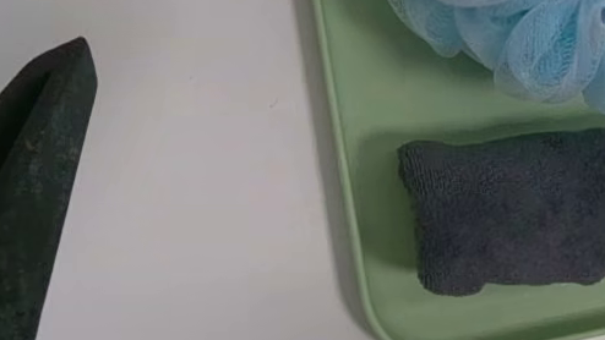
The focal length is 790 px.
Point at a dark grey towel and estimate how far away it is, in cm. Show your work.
Pixel: (548, 207)
Endpoints: (555, 133), (567, 282)
Span in pixels = √((567 − 555)² + (282 − 133)²) = 149 px
Physical span ≈ 5.7 cm
Distance from the camera = focal length × physical span ÷ span in pixels = 790 × 5.7 ÷ 149 = 30.2 cm
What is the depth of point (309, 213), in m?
0.33
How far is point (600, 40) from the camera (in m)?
0.26
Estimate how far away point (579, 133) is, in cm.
31.9
